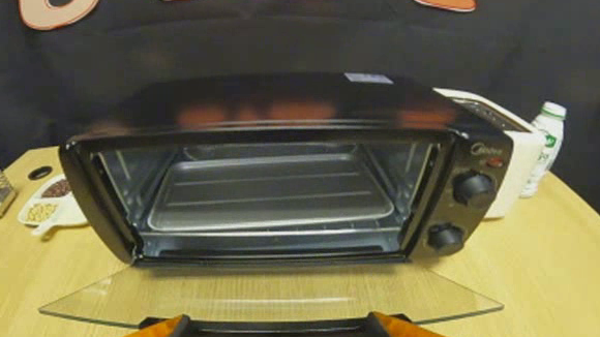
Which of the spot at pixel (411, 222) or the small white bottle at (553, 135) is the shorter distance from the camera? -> The spot at pixel (411, 222).
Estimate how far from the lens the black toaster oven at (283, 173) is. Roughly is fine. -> 41 centimetres.
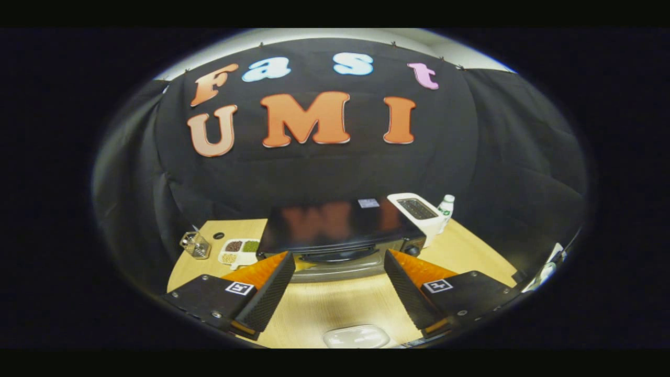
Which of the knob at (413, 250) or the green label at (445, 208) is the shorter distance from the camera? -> The knob.
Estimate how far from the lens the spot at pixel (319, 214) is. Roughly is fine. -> 46 centimetres.
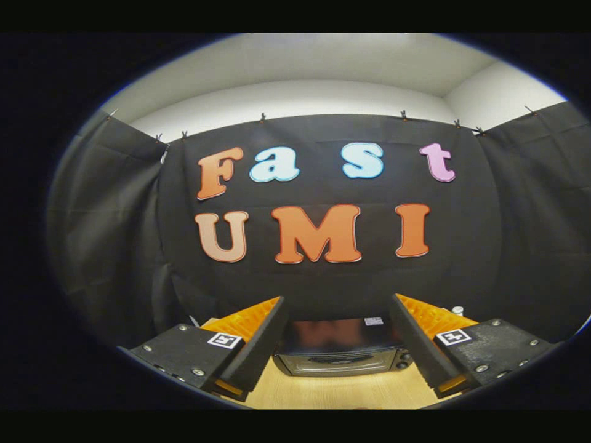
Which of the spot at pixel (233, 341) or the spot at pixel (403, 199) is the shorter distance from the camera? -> The spot at pixel (233, 341).
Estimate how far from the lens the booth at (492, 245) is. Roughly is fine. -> 65 centimetres.
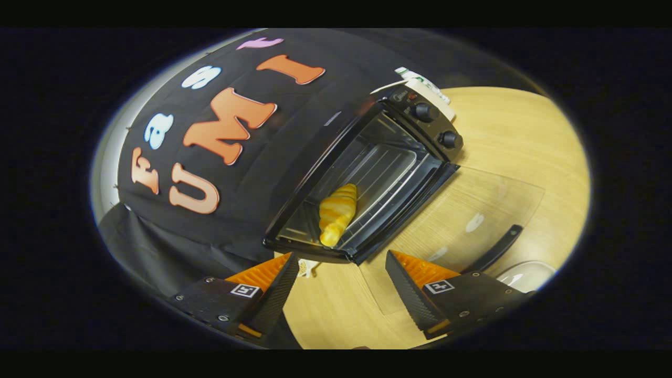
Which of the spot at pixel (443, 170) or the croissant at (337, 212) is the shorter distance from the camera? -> The spot at pixel (443, 170).
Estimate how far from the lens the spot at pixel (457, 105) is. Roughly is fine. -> 31 centimetres.
